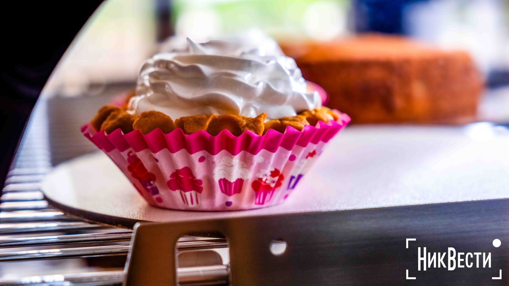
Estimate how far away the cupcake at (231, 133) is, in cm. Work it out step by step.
Opposite edges: (290, 57), (147, 202)
Real size ~ 6.1 cm
Apparent size = sqrt((290 - 147)**2 + (202 - 57)**2) = 204 px
Focal length ~ 1150 px
Depth = focal length * real size / apparent size = 1150 * 6.1 / 204 = 34.4 cm
